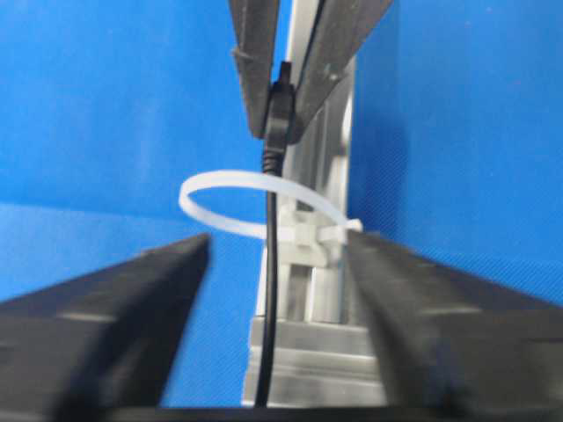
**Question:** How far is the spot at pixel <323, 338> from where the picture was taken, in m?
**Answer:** roughly 0.197 m

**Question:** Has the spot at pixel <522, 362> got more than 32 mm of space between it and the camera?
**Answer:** yes

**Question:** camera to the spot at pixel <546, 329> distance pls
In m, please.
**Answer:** roughly 0.079 m

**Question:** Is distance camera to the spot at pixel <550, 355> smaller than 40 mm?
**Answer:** no

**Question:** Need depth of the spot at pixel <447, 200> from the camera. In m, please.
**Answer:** roughly 0.248 m

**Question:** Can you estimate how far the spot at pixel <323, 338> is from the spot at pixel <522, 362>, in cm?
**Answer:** roughly 12.8 cm

